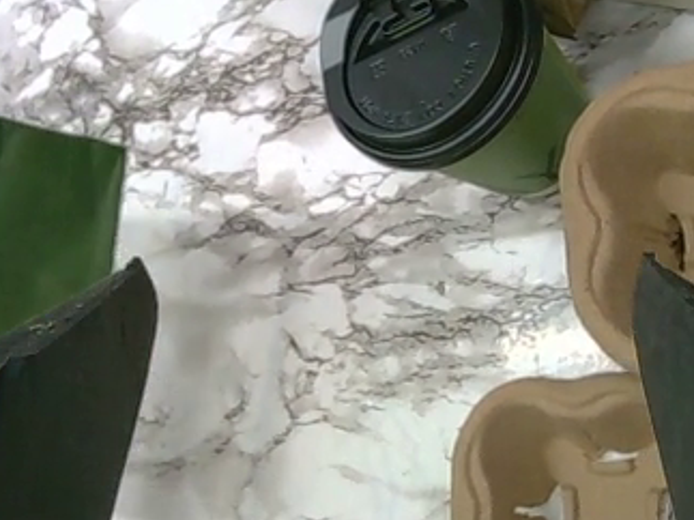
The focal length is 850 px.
**For this image, is the spot at pixel (422,402) less than 60 cm away from the camera?**
Yes

**dist the spot at pixel (422,402) to the spot at pixel (450,239)?**
7.9 cm

**nearer the camera? the spot at pixel (353,256) or the spot at pixel (478,5)**
The spot at pixel (478,5)

**Would the spot at pixel (5,132) be farther from the viewpoint than the spot at pixel (370,413)?**
No

**What's the distance from my viewpoint to the spot at pixel (546,396)?**
32.6 cm

